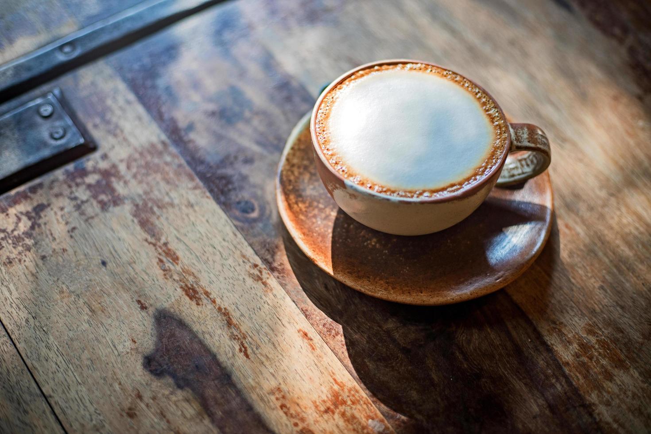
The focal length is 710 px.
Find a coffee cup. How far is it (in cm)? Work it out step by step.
Position in the image: (417, 145)
Edges: (311, 135), (550, 159)
Apparent size = √((550 - 311)² + (159 - 135)²) = 240 px
Physical size ≈ 12.4 cm
Distance from the camera = focal length · physical size / apparent size = 710 · 12.4 / 240 = 36.7 cm
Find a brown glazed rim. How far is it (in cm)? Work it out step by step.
Position in the image: (400, 199)
Edges: (311, 111), (499, 170)
Apparent size = √((499 - 311)² + (170 - 111)²) = 197 px
Physical size ≈ 9.7 cm
Distance from the camera = focal length · physical size / apparent size = 710 · 9.7 / 197 = 35.0 cm
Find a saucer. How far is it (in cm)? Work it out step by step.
Position in the image: (418, 256)
Edges: (282, 217), (536, 256)
Apparent size = √((536 - 282)² + (256 - 217)²) = 257 px
Physical size ≈ 14.1 cm
Distance from the camera = focal length · physical size / apparent size = 710 · 14.1 / 257 = 39.0 cm
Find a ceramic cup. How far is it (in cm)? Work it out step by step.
Position in the image: (435, 206)
Edges: (329, 192), (550, 160)
Apparent size = √((550 - 329)² + (192 - 160)²) = 223 px
Physical size ≈ 11.4 cm
Distance from the camera = focal length · physical size / apparent size = 710 · 11.4 / 223 = 36.3 cm
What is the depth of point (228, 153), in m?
0.448
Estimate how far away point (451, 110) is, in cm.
37.5
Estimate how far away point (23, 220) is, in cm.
41.6
